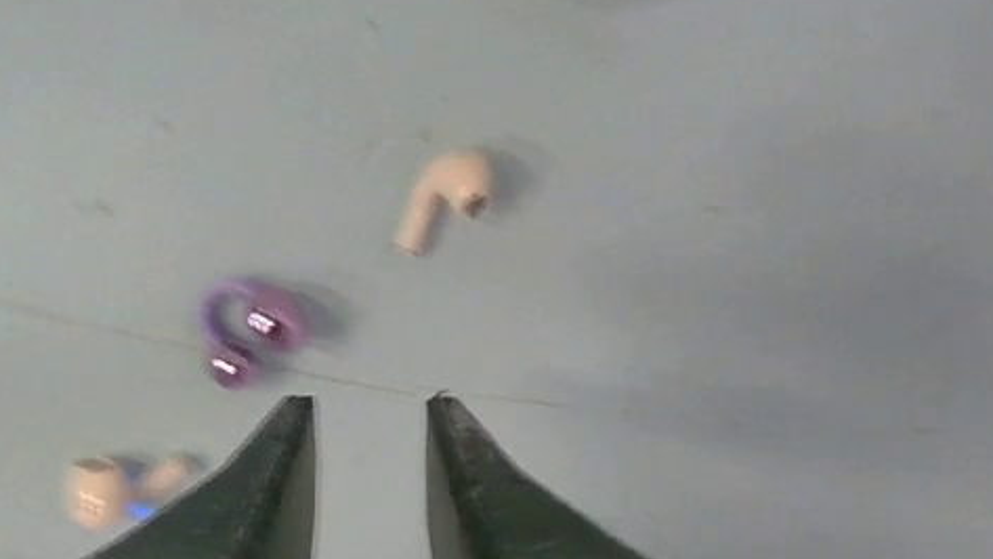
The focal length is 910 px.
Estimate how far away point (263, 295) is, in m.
0.23
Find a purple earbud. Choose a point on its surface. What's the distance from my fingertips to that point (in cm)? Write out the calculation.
Where the fingertips would meet: at (369, 415), depth ≈ 14.9 cm
Purple earbud: at (276, 326), depth ≈ 23.7 cm
Ahead = object depth - fingertip depth = 23.7 - 14.9 = 8.8 cm
Right of the fingertips ≈ -2.5 cm
Down from the fingertips ≈ -1.3 cm
Total distance = √(ahead² + right² + down²) = √(8.8² + (-2.5)² + (-1.3)²) = 9.2 cm
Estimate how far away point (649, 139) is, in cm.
24.3
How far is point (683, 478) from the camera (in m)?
0.29
